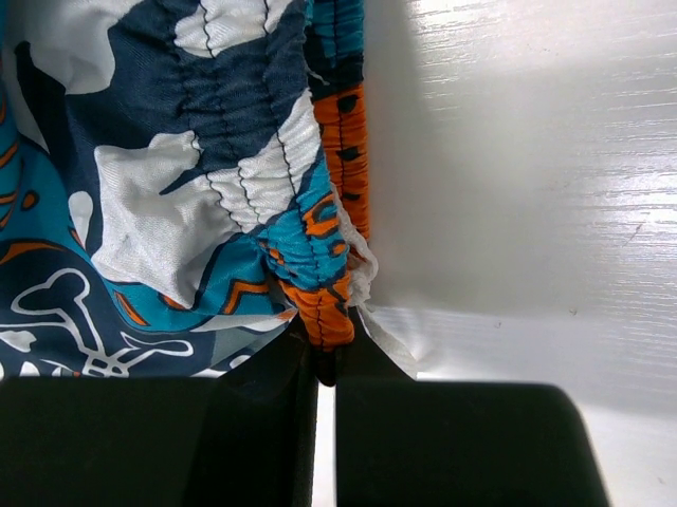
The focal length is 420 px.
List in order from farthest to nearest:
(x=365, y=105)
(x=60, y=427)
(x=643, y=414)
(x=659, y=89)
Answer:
(x=643, y=414) → (x=365, y=105) → (x=659, y=89) → (x=60, y=427)

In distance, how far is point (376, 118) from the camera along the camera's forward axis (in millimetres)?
107

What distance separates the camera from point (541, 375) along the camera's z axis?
137 mm

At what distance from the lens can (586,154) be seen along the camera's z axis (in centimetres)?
9.4

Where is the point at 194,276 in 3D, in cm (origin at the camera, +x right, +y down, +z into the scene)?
(-4.6, 0.8, 12.5)

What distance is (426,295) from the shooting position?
0.136 metres

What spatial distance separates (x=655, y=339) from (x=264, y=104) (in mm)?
122

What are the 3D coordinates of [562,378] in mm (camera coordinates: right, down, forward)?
(72, 42, 135)

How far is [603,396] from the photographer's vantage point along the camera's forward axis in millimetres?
133

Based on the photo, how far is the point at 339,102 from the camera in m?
0.104

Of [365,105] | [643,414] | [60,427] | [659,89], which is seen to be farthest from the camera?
[643,414]

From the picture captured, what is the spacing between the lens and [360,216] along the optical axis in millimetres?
121

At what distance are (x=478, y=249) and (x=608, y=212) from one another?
0.034 metres

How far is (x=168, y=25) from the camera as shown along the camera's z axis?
9.4cm

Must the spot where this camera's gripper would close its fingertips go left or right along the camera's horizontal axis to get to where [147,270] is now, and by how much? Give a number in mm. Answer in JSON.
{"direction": "left", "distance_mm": 53}

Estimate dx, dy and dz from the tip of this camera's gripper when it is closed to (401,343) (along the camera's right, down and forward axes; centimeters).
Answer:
(2.7, 1.6, 0.4)

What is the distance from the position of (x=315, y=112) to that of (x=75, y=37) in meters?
0.070

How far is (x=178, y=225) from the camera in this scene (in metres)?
0.116

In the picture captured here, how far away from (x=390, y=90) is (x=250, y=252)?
6.1 cm

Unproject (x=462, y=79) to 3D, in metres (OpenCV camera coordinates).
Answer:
(0.027, -0.040, 0.095)

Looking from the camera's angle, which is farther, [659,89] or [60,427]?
[659,89]

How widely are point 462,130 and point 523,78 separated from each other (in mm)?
17

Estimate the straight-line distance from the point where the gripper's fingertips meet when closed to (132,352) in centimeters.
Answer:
8.5

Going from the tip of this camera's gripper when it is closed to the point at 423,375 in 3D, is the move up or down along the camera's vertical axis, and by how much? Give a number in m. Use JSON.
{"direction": "down", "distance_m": 0.030}

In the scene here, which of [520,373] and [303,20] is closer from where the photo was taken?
[303,20]

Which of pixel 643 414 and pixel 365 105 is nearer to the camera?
pixel 365 105

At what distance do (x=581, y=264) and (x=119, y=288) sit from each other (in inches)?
5.52
